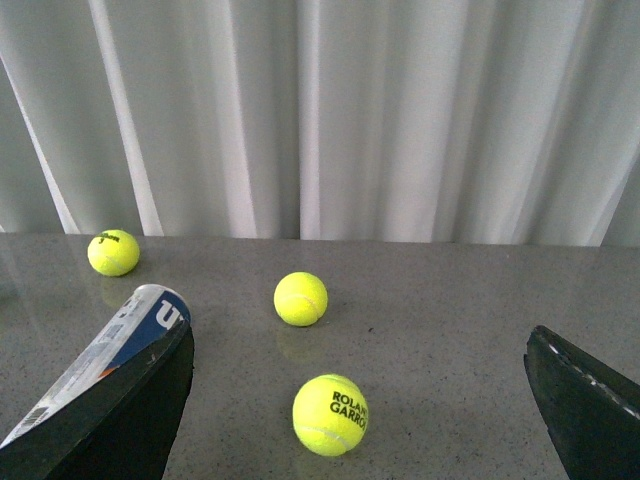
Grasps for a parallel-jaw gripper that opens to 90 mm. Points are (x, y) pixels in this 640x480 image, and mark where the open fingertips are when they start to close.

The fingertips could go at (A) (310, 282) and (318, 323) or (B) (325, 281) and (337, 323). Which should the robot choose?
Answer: A

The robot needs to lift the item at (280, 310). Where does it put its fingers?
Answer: [[268, 303], [333, 298]]

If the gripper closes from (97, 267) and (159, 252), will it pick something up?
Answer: No

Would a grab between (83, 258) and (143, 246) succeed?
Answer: Yes

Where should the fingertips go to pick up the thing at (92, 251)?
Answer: [[83, 261], [144, 246]]

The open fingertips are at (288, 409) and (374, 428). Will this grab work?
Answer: Yes

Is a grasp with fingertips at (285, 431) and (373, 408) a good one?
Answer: Yes

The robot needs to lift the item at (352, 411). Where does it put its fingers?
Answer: [[281, 414], [380, 421]]

